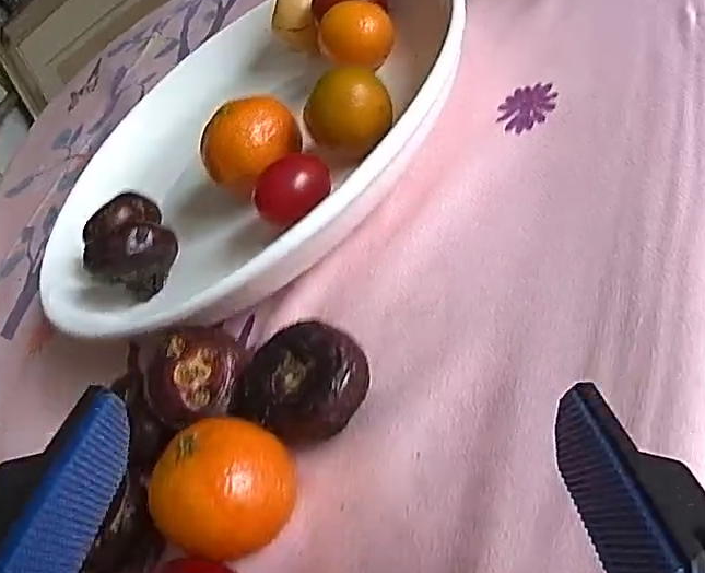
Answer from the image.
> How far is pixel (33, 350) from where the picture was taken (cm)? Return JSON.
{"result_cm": 37.1}
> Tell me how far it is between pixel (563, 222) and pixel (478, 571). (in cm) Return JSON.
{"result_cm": 10.9}
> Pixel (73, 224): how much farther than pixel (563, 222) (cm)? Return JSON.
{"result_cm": 16.0}
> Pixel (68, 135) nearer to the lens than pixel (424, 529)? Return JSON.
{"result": false}
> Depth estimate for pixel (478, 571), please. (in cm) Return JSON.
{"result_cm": 15.3}
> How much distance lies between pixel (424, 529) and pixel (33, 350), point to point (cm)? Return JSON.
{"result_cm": 29.1}
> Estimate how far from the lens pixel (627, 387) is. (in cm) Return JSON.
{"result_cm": 15.8}
